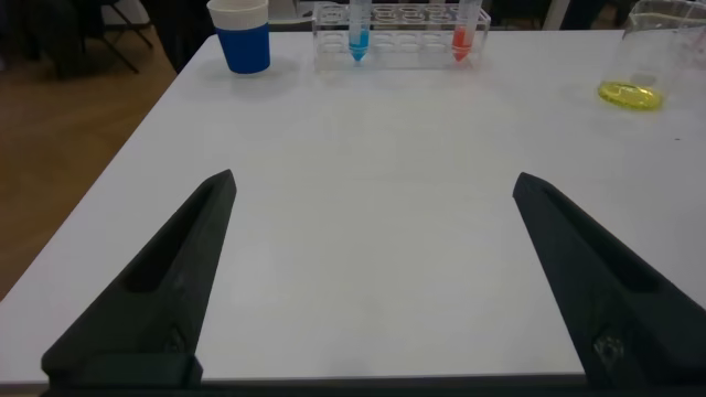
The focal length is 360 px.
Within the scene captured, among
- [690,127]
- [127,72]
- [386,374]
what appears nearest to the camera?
[386,374]

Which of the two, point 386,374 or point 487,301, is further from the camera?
point 487,301

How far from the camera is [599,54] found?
0.55 m

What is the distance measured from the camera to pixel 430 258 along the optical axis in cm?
27.5

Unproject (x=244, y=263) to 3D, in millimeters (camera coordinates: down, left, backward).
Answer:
(50, 78, -273)

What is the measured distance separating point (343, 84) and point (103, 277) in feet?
1.16

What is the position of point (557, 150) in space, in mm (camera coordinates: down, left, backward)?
(-49, -223, -375)

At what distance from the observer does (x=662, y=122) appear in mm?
410

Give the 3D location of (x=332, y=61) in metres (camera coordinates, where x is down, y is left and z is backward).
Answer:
(-0.203, 0.021, -0.532)

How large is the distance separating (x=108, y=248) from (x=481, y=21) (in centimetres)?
51.1

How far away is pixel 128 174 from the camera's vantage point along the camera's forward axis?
0.35 meters

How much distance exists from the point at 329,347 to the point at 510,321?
12.2 cm

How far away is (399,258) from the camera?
27.5 centimetres

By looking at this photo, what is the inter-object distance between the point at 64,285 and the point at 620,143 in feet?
1.75

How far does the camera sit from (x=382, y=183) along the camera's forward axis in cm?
33.8

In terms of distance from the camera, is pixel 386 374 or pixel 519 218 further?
pixel 519 218

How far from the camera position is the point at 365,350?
0.735ft

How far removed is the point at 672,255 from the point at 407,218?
206 mm

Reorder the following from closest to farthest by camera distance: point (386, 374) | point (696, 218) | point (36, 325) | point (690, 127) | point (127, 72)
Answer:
point (386, 374) < point (36, 325) < point (696, 218) < point (690, 127) < point (127, 72)

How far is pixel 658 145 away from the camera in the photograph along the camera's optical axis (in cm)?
38.0

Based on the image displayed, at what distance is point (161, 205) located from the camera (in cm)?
31.8

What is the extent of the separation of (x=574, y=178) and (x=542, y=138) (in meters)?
0.07

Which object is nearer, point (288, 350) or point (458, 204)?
point (288, 350)
